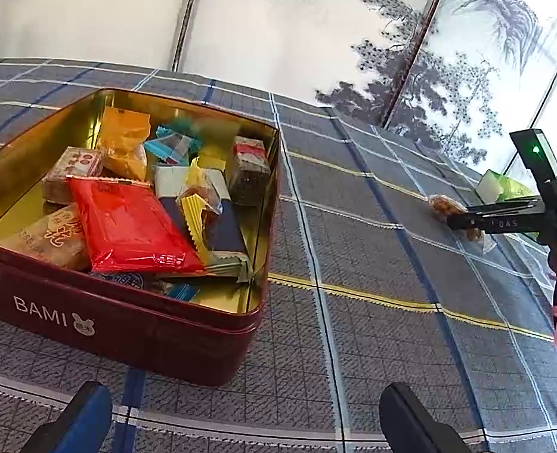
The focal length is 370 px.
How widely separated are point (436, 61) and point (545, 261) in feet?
1.721

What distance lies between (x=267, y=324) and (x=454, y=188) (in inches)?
19.49

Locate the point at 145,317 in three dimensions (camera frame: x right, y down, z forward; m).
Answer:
(-0.052, 0.035, 0.135)

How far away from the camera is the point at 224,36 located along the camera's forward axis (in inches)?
28.24

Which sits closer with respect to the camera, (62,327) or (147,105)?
(62,327)

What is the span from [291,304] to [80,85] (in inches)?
17.60

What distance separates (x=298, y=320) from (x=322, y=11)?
71.9 cm

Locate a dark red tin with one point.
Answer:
(82, 313)

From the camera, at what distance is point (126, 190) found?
21.8 cm

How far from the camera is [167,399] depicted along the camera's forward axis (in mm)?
147

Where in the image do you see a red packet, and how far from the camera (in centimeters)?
(130, 226), 17.8 centimeters

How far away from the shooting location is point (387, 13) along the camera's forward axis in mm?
698

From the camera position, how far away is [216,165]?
343mm

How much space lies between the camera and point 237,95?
57.8cm

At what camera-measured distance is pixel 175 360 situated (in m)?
0.149

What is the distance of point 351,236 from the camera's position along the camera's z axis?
0.320 metres

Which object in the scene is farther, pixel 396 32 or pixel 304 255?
pixel 396 32

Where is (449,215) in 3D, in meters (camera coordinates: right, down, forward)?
(0.211, -0.019, 0.422)

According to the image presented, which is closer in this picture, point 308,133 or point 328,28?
point 308,133
